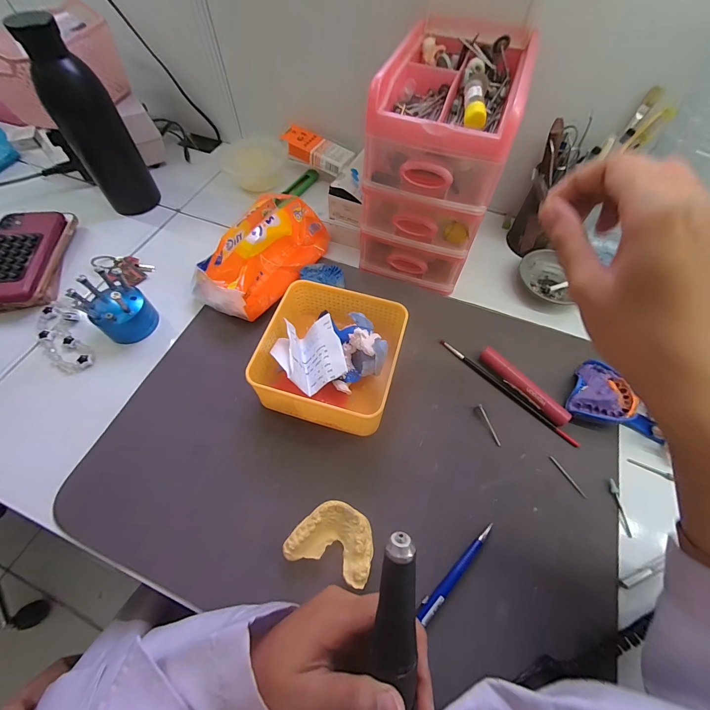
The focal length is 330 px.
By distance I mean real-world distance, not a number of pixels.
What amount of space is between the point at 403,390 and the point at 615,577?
23.8 cm

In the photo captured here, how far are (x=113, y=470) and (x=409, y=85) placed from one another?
0.47 metres

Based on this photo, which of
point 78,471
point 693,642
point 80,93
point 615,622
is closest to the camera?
point 693,642

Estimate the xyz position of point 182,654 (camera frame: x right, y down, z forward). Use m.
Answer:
(-0.115, 0.200, 0.221)

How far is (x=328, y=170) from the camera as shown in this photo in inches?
19.86

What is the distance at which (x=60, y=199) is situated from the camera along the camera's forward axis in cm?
54.0

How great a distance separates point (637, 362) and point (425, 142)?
24.7 centimetres

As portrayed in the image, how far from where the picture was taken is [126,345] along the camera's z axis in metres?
0.39

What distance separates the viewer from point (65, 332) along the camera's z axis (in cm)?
39.2

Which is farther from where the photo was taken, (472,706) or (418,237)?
(418,237)

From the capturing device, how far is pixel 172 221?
0.50 meters

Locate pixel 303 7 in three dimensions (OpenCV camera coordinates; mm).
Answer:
(-79, -534, 509)

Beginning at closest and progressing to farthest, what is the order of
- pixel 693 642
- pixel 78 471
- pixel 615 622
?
pixel 693 642 → pixel 615 622 → pixel 78 471

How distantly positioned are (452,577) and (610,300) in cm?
24.3

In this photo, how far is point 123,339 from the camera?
384 mm

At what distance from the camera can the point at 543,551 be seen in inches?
11.38

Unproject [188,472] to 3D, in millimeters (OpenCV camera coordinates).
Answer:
(-166, 117, 329)

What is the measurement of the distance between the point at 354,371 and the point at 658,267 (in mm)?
241

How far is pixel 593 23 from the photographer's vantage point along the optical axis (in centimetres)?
32.4

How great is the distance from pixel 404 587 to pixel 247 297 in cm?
31.3

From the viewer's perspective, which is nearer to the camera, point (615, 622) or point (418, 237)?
point (615, 622)

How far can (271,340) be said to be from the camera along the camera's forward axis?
1.116ft

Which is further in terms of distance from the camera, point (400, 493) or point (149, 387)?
point (149, 387)
